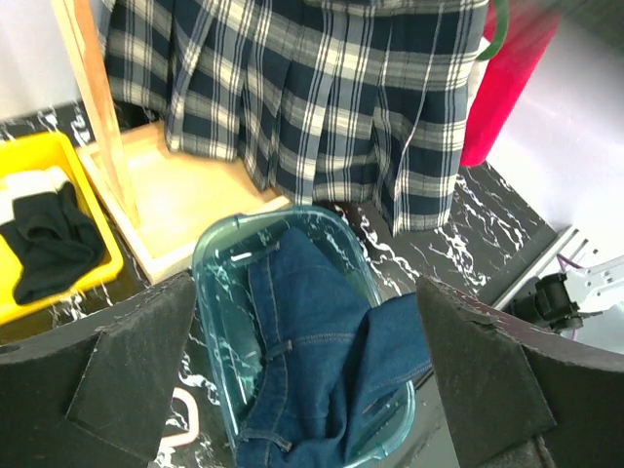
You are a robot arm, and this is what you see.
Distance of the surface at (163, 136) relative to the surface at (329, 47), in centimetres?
Around 35.5 cm.

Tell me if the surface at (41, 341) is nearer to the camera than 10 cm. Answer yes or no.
Yes

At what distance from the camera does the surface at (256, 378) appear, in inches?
Its depth is about 21.3 in.

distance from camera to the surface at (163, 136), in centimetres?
Somewhere near 64.8 cm.

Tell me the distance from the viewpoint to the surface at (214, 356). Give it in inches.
18.8 in from the camera.

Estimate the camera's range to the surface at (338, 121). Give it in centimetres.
About 49.7 cm from the camera.

